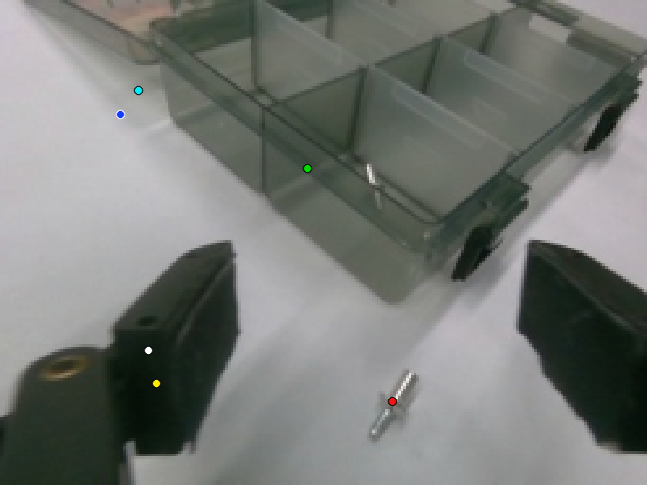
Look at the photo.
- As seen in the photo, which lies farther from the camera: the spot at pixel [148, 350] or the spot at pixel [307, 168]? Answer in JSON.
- {"value": "spot at pixel [307, 168]"}
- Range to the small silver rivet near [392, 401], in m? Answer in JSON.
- {"value_m": 0.11}
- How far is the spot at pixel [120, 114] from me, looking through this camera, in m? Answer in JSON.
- {"value_m": 0.19}
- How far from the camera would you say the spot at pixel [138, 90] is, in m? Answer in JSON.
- {"value_m": 0.20}
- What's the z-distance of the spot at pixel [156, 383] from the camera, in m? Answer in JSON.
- {"value_m": 0.06}
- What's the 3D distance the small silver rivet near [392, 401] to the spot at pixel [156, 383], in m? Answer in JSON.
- {"value_m": 0.07}
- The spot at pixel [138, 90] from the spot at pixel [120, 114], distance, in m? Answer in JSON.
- {"value_m": 0.02}
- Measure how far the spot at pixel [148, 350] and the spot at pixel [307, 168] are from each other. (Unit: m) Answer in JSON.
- {"value_m": 0.08}
